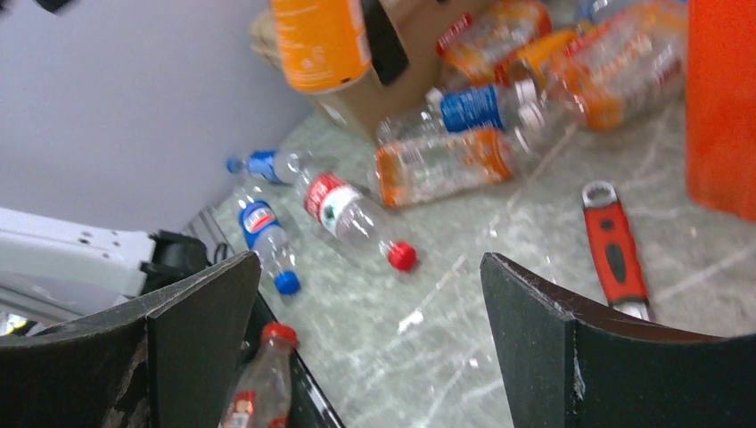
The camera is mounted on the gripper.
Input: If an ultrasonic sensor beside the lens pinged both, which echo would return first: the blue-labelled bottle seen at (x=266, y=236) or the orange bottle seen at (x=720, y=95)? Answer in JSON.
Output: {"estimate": "the orange bottle"}
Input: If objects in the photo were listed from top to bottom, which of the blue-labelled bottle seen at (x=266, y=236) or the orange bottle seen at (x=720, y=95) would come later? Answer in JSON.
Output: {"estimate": "the blue-labelled bottle"}
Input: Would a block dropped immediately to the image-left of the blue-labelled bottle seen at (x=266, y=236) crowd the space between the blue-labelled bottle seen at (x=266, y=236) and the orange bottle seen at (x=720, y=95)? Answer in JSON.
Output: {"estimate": "no"}
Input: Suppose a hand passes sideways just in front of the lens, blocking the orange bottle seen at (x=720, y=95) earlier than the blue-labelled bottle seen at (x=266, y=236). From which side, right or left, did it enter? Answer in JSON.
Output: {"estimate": "right"}
